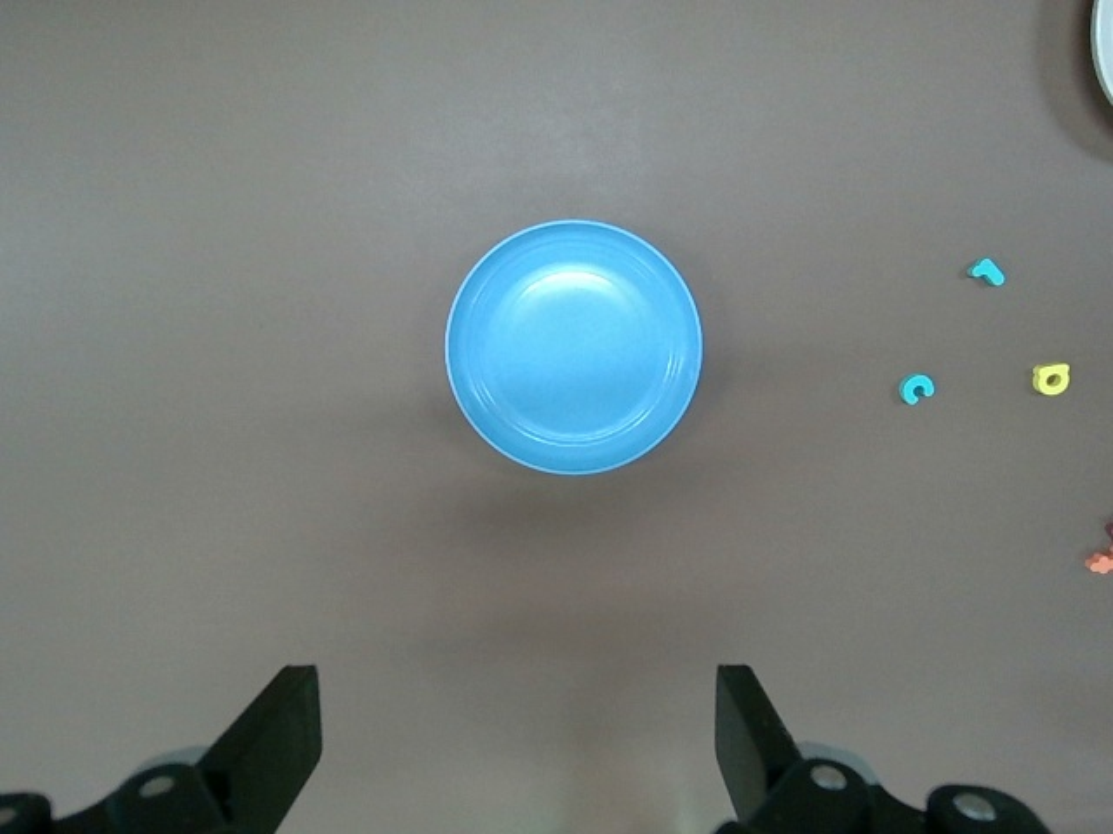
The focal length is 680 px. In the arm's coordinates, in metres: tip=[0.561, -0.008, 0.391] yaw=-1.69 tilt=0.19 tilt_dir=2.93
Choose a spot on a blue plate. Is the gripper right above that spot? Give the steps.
Blue plate: pixel (574, 339)
Going straight down, the gripper lands at: (556, 369)
Error right in the image ≈ 0.014 m
Error up in the image ≈ 0.024 m
Image right, in the arm's axes = (cos(yaw), sin(yaw)) = (cos(-1.69), sin(-1.69)) = (-0.119, -0.993)
Image up, in the arm's axes = (-sin(yaw), cos(yaw)) = (0.993, -0.119)
Move = error right × image right + error up × image up = 0.014 × (-0.119, -0.993) + 0.024 × (0.993, -0.119) = (0.022, -0.017) m
Target = tip + move = (0.561, -0.008) + (0.022, -0.017) = (0.583, -0.025) m
Length of the move = √(0.022² + (-0.017)²) = 0.028 m
Lined up (within 0.02 m)? 0.028 ≥ 0.02, so no
